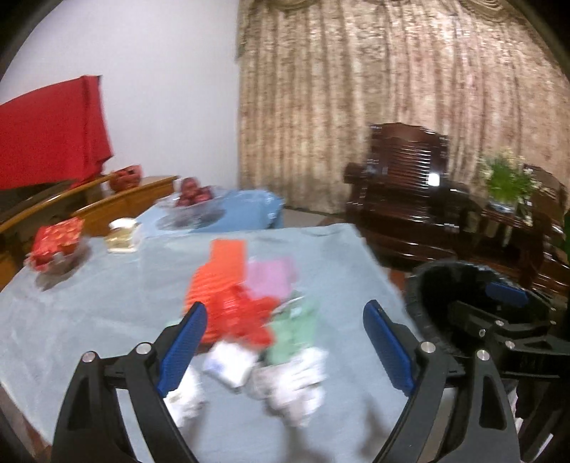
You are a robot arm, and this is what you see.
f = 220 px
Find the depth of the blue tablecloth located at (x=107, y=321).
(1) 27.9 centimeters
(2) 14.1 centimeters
1

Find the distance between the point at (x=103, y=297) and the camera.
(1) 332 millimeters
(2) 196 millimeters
1

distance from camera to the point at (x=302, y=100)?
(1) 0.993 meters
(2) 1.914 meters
2

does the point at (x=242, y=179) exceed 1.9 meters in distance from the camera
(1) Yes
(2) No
1

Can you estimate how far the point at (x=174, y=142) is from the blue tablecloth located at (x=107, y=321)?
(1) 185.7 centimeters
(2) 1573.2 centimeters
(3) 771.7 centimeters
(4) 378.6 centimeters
1

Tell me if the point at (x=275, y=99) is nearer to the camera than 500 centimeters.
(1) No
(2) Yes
2

